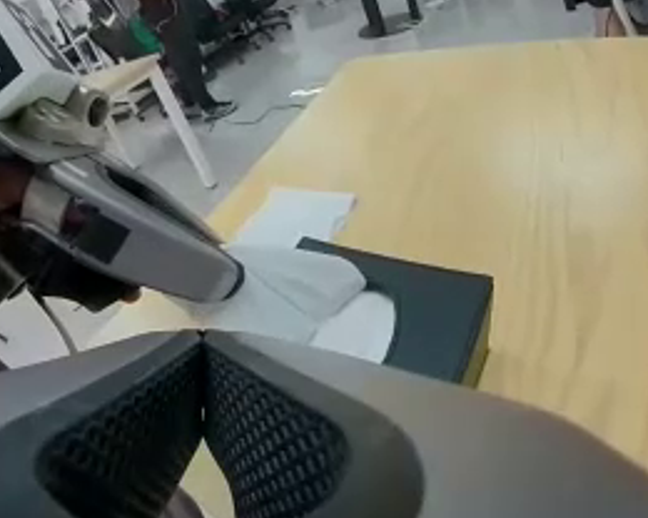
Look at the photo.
From where this photo was taken, how far away is the white tissue at <335, 295>?
Answer:
I'd estimate 201 mm.
How far away from the viewer does the black tissue box at <447, 310> sit?
Answer:
Approximately 188 mm.
depth from camera for the spot at pixel <327, 332>
Answer:
194 mm, roughly.
What's the range from the camera to the spot at pixel <225, 23>?
Answer:
It's 3561 mm away.
What's farther from the viewpoint: the spot at pixel <552, 61> or the spot at pixel <103, 80>?
Answer:
It would be the spot at pixel <103, 80>.
Less than 110 mm between the lens and the spot at pixel <310, 320>?
Answer:
nope
From where this photo was taken, how far away is the spot at pixel <145, 153>?
Answer:
Roughly 2530 mm from the viewpoint.
Please report the distance between the lens and the spot at pixel <542, 240>.
Answer:
Close to 277 mm.
